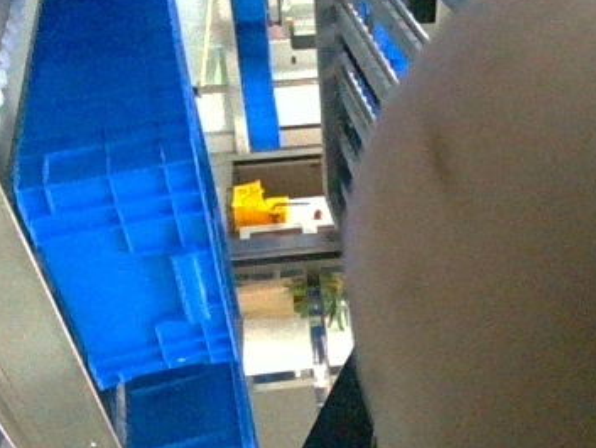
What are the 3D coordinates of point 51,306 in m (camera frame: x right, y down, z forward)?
(-0.217, 0.073, 0.638)

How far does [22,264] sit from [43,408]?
0.682 feet

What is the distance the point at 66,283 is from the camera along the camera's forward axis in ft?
2.336

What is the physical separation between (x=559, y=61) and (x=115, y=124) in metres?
0.671

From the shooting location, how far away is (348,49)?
1.583 m

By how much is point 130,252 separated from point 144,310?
0.091 m

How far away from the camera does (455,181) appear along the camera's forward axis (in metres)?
0.062

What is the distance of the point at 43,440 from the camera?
2.536ft

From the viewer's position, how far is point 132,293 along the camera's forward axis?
736 mm

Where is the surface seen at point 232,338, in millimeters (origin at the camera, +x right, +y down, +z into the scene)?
(-74, 134, 817)

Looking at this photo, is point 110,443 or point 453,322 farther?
point 110,443

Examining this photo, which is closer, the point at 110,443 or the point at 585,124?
the point at 585,124

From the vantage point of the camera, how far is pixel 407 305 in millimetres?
67

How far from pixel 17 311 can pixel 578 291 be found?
644mm

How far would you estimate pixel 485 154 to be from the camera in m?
0.060

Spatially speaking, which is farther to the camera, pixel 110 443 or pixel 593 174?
pixel 110 443

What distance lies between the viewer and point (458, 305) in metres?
0.062

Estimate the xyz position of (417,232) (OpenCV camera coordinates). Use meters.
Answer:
(0.012, 0.001, 0.065)

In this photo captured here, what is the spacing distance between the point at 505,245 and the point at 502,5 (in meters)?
0.025

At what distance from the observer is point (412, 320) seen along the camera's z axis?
2.62 inches
